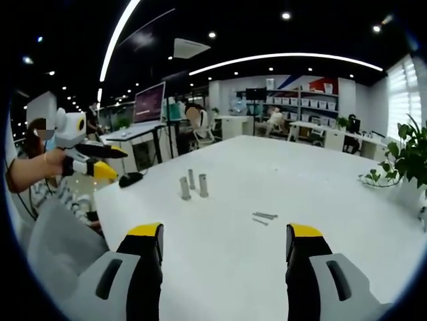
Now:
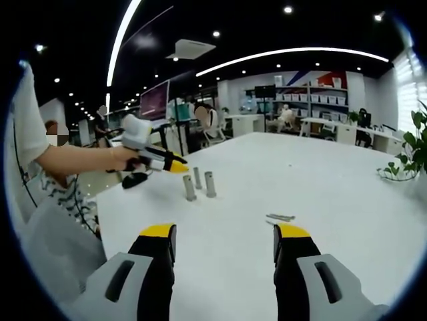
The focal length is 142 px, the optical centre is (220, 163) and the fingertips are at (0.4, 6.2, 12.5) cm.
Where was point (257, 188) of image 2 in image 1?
[246, 190]
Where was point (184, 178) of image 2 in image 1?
[181, 179]
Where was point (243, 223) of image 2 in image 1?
[233, 220]
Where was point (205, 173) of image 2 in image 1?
[199, 175]
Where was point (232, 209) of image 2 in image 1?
[224, 208]
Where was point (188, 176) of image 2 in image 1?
[184, 178]
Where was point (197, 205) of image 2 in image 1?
[191, 204]
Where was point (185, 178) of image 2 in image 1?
[181, 179]
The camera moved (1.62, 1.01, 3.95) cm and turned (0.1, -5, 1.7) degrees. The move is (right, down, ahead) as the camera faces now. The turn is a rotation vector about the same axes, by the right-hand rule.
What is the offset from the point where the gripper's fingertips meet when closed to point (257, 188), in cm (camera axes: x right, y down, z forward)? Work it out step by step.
In image 1: (246, 190)
Lens distortion: small
Without the rotation = (246, 190) rotated by (-0.1, 5, -1.7) degrees = (260, 190)
Parallax in x = 260 − 257 = 3 px, too small to triangulate
Depth ≈ 37.4 cm
Right of the camera ≈ 10.0 cm
Down from the camera ≈ 6.7 cm
Offset = (right, down, depth) − fingertips = (10.0, 6.7, 37.4) − (0.4, 6.2, 12.5) = (9.6, 0.5, 24.9) cm
Between the fingers? no
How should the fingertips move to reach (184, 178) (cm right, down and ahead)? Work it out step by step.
In image 1: (181, 179)
Lens distortion: too large to triangulate
Depth ≈ 33.0 cm
Right of the camera ≈ -8.6 cm
Down from the camera ≈ 3.5 cm
Offset = (right, down, depth) − fingertips = (-8.6, 3.5, 33.0) − (0.4, 6.2, 12.5) = (-9.0, -2.7, 20.5) cm
Between the fingers? no
